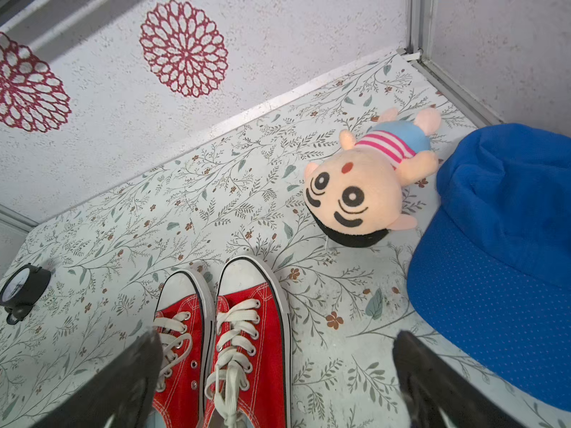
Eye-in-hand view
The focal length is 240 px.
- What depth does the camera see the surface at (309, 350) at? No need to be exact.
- 278 mm
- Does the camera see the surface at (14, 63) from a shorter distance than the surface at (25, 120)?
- yes
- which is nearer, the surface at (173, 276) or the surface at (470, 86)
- the surface at (173, 276)
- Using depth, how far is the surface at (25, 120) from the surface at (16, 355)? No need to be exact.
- 482 mm
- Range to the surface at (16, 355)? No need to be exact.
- 452 mm
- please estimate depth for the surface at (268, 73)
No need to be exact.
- 552 mm
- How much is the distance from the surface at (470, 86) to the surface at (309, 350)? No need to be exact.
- 500 mm
